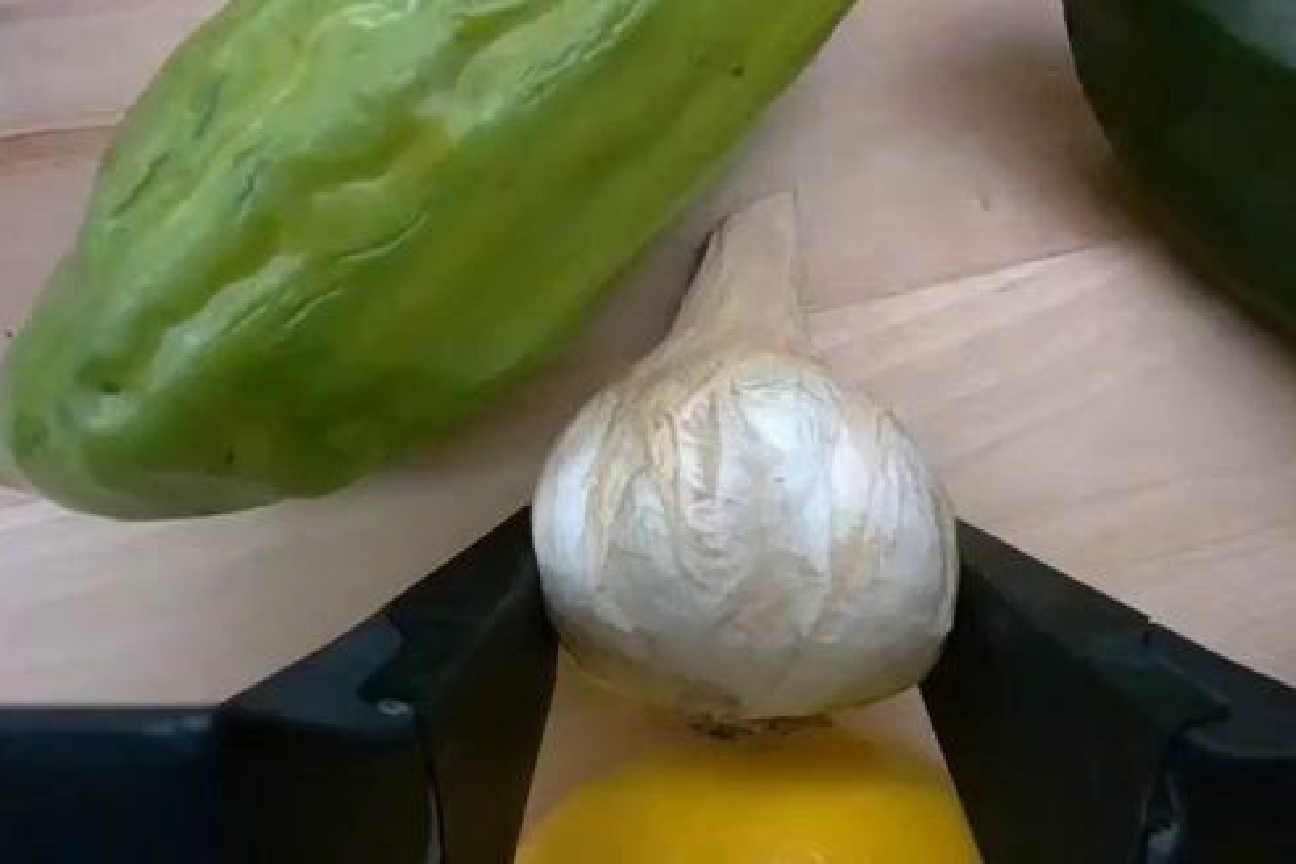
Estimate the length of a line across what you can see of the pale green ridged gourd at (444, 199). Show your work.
Real size ≈ 4.7 cm
Edge pixels: (224, 9), (580, 317)
Size in pixels = sqrt((580 - 224)^2 + (317 - 9)^2) = 471 px
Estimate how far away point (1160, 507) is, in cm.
12.7
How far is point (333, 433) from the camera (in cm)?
9.1
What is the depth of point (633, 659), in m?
0.090
